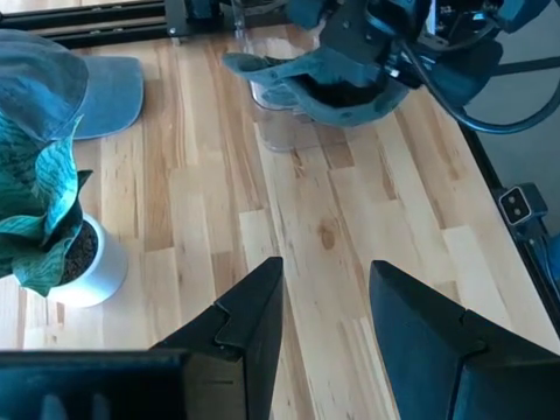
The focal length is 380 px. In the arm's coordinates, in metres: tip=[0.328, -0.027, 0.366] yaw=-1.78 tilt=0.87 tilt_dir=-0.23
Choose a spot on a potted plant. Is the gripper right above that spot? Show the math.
Potted plant: at (27, 233)
Where the gripper would land: (304, 390)
Error right in the picture ~ -0.246 m
Error up in the picture ~ 0.110 m
Picture right, in the arm's axes = (cos(yaw), sin(yaw)) = (cos(-1.78), sin(-1.78)) = (-0.208, -0.978)
Picture up, in the arm's axes = (-sin(yaw), cos(yaw)) = (0.978, -0.208)
Move = error right * picture right + error up * picture up = -0.246 * (-0.208, -0.978) + 0.110 * (0.978, -0.208) = (0.159, 0.218) m
New position = tip + move = (0.328, -0.027) + (0.159, 0.218) = (0.487, 0.191) m
Distance to move = sqrt(0.159**2 + 0.218**2) = 0.270 m
Lined up (within 0.02 m)? 0.270 >= 0.02, so no
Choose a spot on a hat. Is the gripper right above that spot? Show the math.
Hat: at (302, 85)
Where the gripper would land: (304, 390)
Error right in the picture ~ -0.005 m
Error up in the picture ~ 0.274 m
Picture right, in the arm's axes = (cos(yaw), sin(yaw)) = (cos(-1.78), sin(-1.78)) = (-0.208, -0.978)
Picture up, in the arm's axes = (-sin(yaw), cos(yaw)) = (0.978, -0.208)
Move = error right * picture right + error up * picture up = -0.005 * (-0.208, -0.978) + 0.274 * (0.978, -0.208) = (0.269, -0.052) m
New position = tip + move = (0.328, -0.027) + (0.269, -0.052) = (0.597, -0.079) m
Distance to move = sqrt(0.269**2 + (-0.052)**2) = 0.274 m
Lined up (within 0.02 m)? 0.274 >= 0.02, so no
